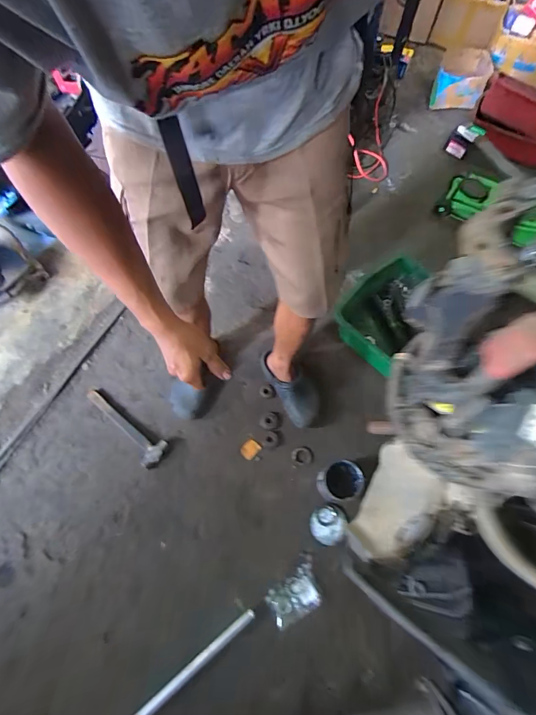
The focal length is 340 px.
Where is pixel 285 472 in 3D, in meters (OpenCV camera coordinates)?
(0.050, 0.323, 0.953)

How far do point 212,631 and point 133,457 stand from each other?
459mm

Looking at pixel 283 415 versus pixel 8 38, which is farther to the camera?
pixel 283 415

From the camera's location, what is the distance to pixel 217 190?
20.04 inches

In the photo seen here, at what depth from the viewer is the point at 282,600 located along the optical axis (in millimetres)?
819

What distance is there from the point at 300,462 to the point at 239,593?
1.145ft

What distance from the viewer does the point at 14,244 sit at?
116.8cm

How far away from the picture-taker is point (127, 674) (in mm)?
734

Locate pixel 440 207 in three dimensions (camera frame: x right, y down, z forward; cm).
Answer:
(67.5, -58.6, 133.5)

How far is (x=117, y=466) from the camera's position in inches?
37.12

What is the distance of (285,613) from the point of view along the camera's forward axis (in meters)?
0.810

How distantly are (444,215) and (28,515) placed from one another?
5.632 feet

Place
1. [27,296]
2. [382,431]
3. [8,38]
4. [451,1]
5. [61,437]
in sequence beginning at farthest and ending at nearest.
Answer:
[451,1]
[27,296]
[61,437]
[382,431]
[8,38]

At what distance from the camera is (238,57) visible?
237mm

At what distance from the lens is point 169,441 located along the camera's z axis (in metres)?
0.973

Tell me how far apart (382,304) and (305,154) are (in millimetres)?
775

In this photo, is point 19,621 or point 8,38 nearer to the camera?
point 8,38

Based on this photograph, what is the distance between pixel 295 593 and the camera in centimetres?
82.8

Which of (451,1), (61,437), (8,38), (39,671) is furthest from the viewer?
(451,1)

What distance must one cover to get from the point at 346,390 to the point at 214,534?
1.727 ft

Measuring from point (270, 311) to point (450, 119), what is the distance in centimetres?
122.9

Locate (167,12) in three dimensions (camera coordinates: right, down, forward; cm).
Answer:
(-5.3, -18.1, 18.1)

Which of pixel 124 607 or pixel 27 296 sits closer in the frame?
pixel 124 607
